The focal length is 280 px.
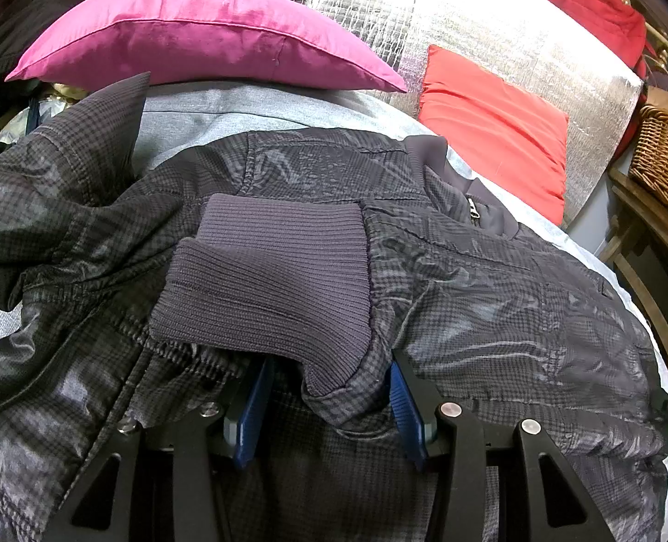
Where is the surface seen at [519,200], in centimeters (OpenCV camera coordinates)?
(32.8, -12.8, 40.9)

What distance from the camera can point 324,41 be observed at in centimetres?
19.9

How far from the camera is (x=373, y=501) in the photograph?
0.267ft

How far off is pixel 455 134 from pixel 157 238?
543mm

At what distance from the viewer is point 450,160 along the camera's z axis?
358mm

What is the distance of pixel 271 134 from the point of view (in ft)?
0.745

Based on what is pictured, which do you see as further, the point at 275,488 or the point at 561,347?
the point at 561,347

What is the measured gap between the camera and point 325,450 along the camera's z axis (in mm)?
96

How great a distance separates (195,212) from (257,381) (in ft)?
0.374

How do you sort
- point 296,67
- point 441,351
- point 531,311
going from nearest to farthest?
1. point 441,351
2. point 531,311
3. point 296,67

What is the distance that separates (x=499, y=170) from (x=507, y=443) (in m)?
0.557

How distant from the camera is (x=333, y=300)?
4.98 inches

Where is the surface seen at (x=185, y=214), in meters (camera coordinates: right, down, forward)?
(-0.087, -0.034, 0.147)

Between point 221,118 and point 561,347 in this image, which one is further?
point 221,118

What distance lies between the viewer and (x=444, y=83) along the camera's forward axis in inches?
19.86

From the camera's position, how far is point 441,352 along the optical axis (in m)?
0.134

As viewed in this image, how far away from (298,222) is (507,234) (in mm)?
225

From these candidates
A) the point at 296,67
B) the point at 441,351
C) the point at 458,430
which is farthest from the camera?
the point at 296,67

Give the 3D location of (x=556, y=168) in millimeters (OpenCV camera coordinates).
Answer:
(528, -249, 481)

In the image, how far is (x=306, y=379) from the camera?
10.6cm

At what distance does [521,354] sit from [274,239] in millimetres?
163

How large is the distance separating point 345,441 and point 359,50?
32.1cm
